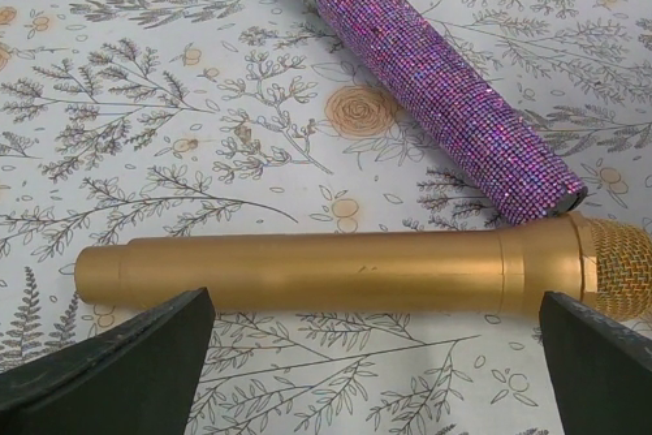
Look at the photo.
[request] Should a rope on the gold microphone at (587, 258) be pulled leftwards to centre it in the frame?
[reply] Yes.
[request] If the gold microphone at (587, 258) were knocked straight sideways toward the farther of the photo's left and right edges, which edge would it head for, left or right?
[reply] Left.
